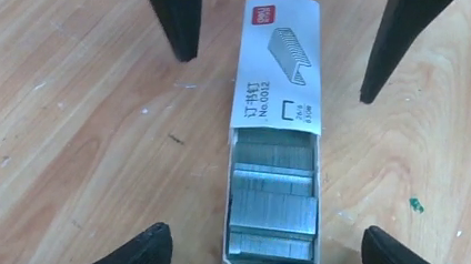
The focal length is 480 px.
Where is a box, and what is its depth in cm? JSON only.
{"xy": [271, 259], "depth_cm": 13.9}
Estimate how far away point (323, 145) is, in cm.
17.6
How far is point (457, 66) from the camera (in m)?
0.200
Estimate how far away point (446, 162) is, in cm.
17.8
